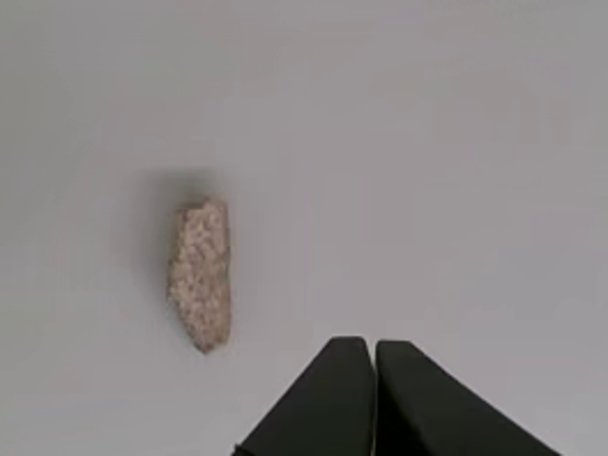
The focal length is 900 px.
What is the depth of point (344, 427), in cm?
7.9
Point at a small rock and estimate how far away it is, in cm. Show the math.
Pixel: (201, 231)
Edge pixels: (197, 206), (201, 351)
Size in the image = sqrt((201 - 197)^2 + (351 - 206)^2) = 145 px
True size: about 6.7 cm
Depth = focal length * true size / size in the image = 900 * 6.7 / 145 = 41.6 cm
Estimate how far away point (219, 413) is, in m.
0.419
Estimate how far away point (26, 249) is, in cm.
41.0
